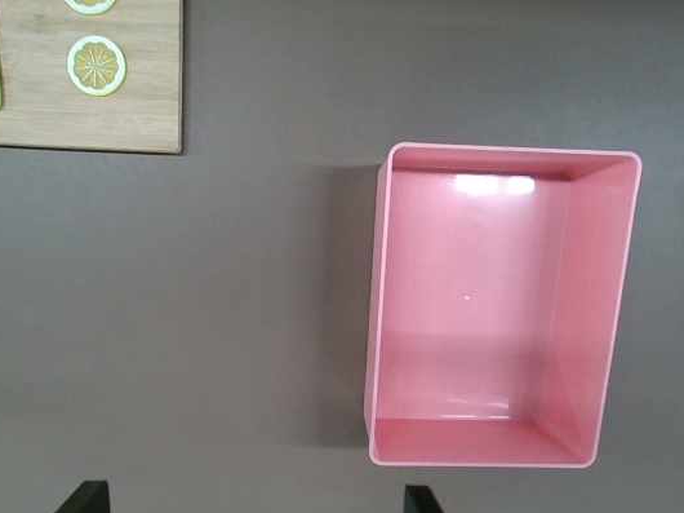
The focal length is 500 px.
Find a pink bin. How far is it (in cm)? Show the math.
Pixel: (377, 310)
Opposite edges: (372, 301), (618, 316)
Size in the image = √((618 - 372)² + (316 - 301)²) = 246 px
Actual size ≈ 25.0 cm
Depth = focal length × actual size / size in the image = 500 × 25.0 / 246 = 50.8 cm
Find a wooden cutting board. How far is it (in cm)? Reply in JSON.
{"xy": [35, 123], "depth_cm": 53.3}
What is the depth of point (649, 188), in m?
0.562
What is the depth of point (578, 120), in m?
0.547
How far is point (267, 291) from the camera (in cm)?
57.8
